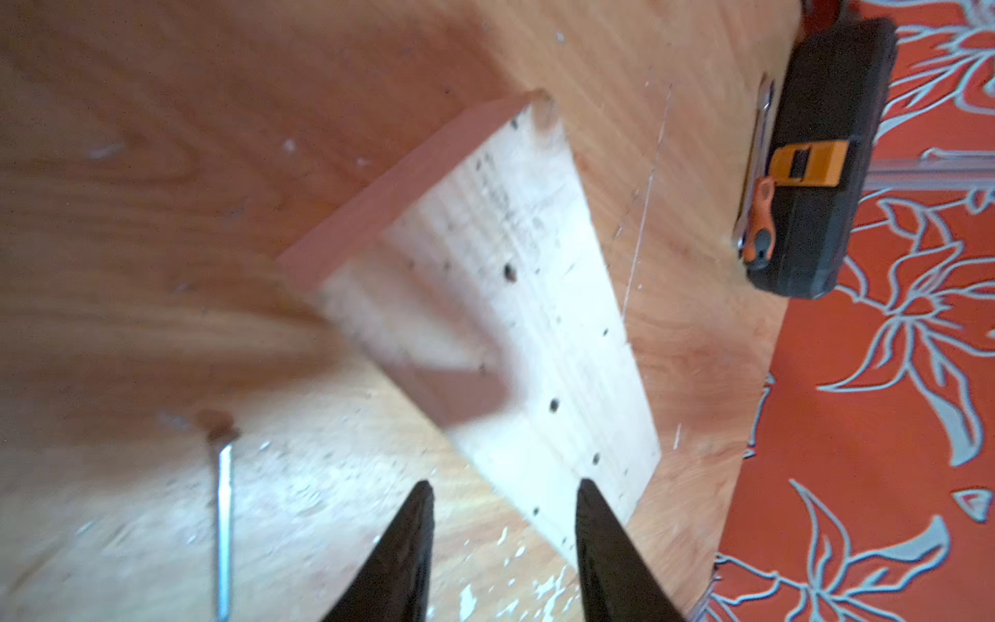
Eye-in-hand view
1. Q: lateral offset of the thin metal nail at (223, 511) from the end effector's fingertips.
I'd say 78 millimeters to the left.
